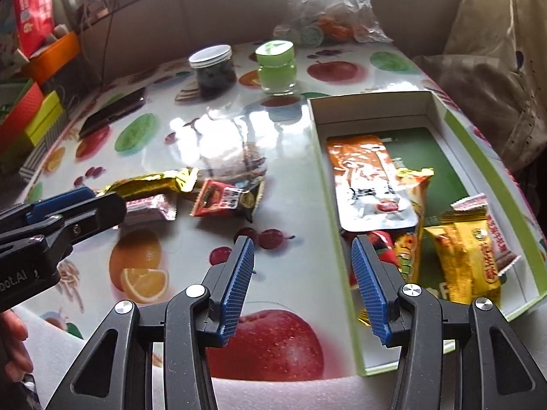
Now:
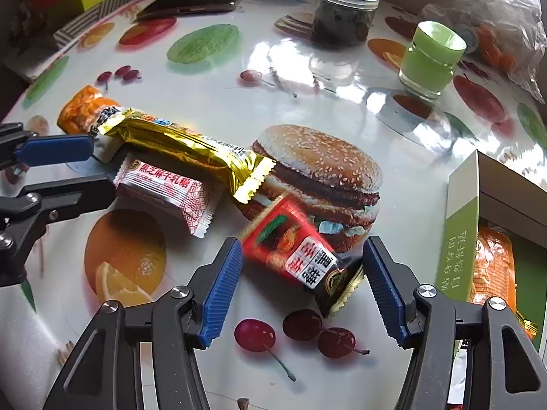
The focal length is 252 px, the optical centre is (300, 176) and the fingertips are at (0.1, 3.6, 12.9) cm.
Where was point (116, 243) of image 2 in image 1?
[128, 254]
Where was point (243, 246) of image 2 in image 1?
[196, 212]
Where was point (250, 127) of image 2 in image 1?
[181, 161]
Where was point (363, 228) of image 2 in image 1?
[261, 176]
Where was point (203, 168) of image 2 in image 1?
[161, 188]
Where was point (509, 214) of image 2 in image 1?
[375, 122]
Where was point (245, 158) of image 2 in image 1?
[182, 172]
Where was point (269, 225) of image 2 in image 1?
[205, 195]
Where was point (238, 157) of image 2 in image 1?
[178, 173]
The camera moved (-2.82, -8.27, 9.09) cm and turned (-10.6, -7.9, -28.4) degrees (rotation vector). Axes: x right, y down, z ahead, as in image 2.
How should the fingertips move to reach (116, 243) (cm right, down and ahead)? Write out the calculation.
In image 1: (128, 254)
Lens distortion: too large to triangulate
Depth by eye ≈ 12.1 cm
Right of the camera ≈ -11.3 cm
Down from the camera ≈ 4.1 cm
From the fingertips = (right, down, depth) - fingertips = (-11.3, 4.1, 12.1) - (0.1, 3.6, 12.9) = (-11.4, 0.5, -0.8) cm
Between the fingers? no
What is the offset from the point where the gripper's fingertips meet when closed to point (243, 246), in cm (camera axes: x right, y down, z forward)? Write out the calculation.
In image 1: (196, 212)
Lens distortion: small
With the camera's turn undone = (196, 212) rotated by (10.6, 7.9, 28.4) degrees = (240, 123)
Parallax in y = 123 - 246 = -123 px
Pixels from centre = 123 - 176 = -53 px
Depth = (focal length * move down - pixels from centre * move ahead) / parallax = (252 * (-8.27) - (-53) * 9.09) / (-123) = (-2084.04 - (-481.77)) / (-123) = -1602.27 / (-123) = 13.0 cm
Right of the camera ≈ -3.1 cm
Down from the camera ≈ 3.8 cm
From the fingertips = (right, down, depth) - fingertips = (-3.1, 3.8, 13.0) - (0.1, 3.6, 12.9) = (-3.2, 0.2, 0.1) cm
Between the fingers? maybe
